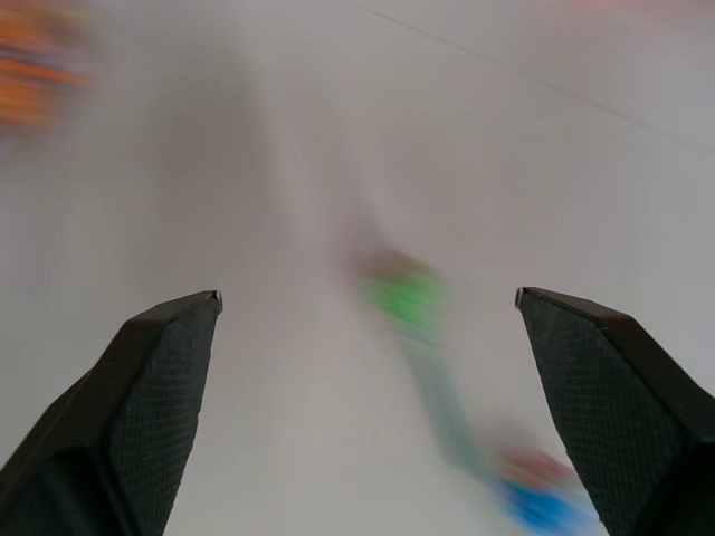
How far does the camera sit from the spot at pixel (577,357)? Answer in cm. 7.8 centimetres
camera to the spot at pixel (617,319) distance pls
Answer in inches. 2.9 inches
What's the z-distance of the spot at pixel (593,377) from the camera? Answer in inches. 2.9 inches
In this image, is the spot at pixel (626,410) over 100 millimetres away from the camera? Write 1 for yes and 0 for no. 0
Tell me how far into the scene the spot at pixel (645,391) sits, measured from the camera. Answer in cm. 6.2 centimetres
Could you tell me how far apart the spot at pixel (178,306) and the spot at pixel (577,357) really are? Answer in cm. 7.4 centimetres
